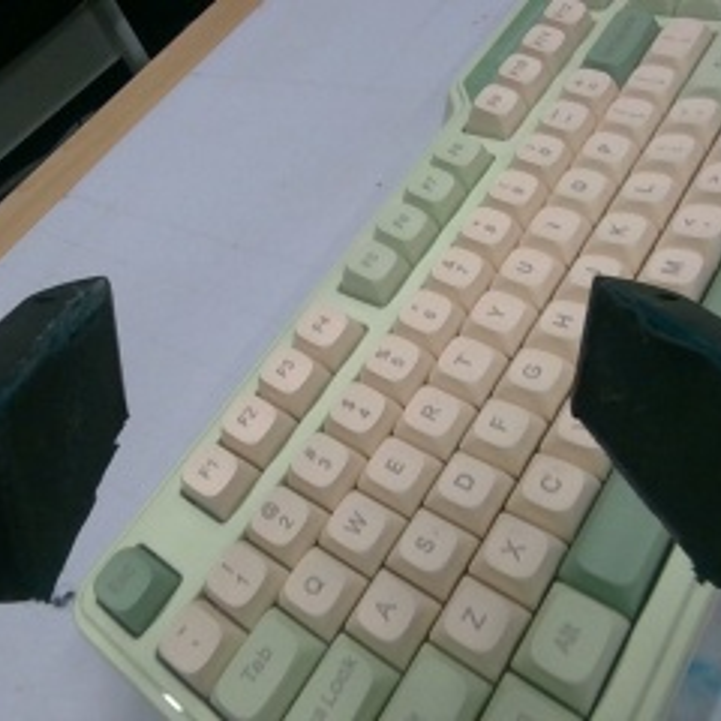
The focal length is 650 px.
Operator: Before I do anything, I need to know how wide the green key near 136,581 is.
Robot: Best guess: 2.0 cm.
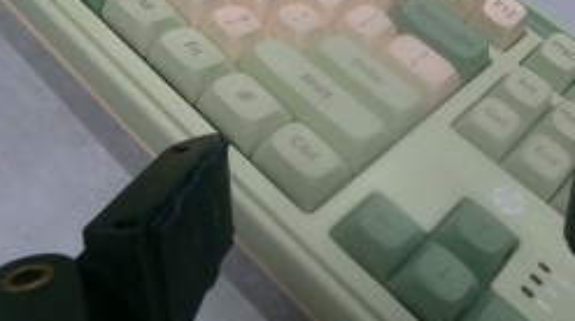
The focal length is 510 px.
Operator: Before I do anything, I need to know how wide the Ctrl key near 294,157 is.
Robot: Best guess: 2.2 cm.
